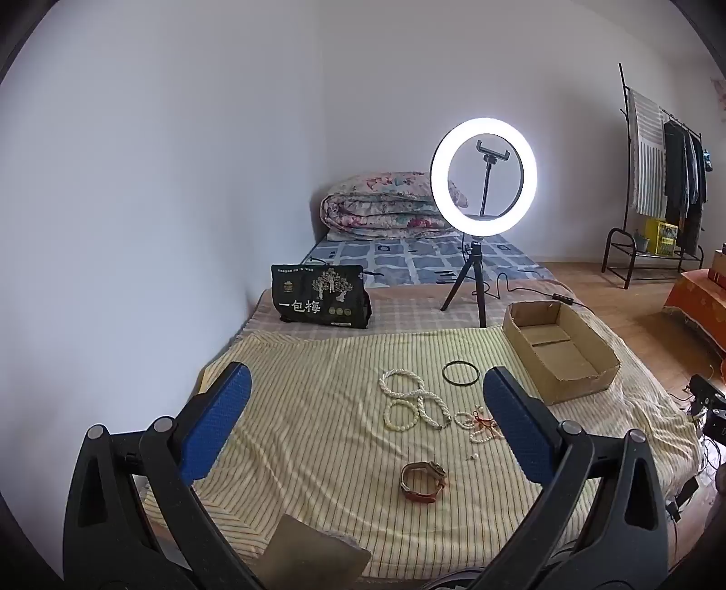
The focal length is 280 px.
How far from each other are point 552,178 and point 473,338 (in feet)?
5.818

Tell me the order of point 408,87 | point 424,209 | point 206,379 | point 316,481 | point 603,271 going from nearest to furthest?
point 316,481, point 206,379, point 424,209, point 408,87, point 603,271

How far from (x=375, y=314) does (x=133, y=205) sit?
0.587 m

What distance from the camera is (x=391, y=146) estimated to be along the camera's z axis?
1629mm

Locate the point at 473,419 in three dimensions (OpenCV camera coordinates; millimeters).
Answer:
(170, 207, 376)

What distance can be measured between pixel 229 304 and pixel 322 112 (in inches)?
57.07

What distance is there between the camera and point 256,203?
0.758m

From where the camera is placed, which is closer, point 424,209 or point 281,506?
point 281,506

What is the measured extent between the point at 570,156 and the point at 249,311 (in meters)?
2.251

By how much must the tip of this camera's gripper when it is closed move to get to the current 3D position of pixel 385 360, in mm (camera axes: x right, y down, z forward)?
(42, 111, 405)

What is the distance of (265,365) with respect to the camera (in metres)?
0.523

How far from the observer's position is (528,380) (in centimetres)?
43.0

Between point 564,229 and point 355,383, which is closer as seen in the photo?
point 355,383

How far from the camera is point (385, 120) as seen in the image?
5.111 ft

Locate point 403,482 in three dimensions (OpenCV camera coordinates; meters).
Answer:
(0.048, 0.245, 0.285)

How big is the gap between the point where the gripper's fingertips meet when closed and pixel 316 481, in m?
0.289

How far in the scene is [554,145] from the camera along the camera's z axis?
1481mm

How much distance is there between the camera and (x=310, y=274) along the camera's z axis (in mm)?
641

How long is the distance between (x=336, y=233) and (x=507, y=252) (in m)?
0.848

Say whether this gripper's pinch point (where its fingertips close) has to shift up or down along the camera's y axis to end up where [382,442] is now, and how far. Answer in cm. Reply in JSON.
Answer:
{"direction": "down", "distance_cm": 19.2}

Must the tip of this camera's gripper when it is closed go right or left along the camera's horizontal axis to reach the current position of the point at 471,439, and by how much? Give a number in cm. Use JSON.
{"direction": "right", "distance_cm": 15.6}

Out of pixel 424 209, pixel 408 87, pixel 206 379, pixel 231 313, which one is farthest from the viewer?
pixel 408 87

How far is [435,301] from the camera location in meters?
0.746

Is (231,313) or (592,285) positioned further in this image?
(592,285)

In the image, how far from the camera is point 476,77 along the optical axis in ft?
4.478

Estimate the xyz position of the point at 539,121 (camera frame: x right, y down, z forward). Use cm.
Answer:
(123.6, -115.9, 142.9)

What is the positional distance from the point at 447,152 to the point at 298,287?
0.445 metres
